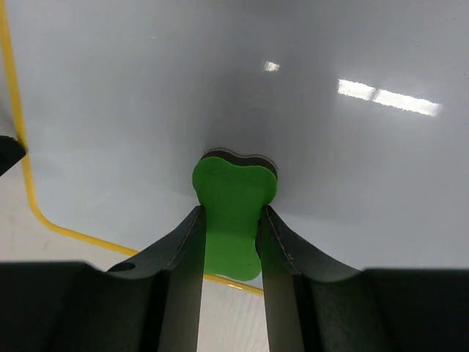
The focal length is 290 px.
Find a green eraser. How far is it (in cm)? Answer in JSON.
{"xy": [235, 185], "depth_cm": 13.6}
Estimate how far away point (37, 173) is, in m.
0.181
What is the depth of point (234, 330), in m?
0.208
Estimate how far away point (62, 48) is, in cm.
14.3
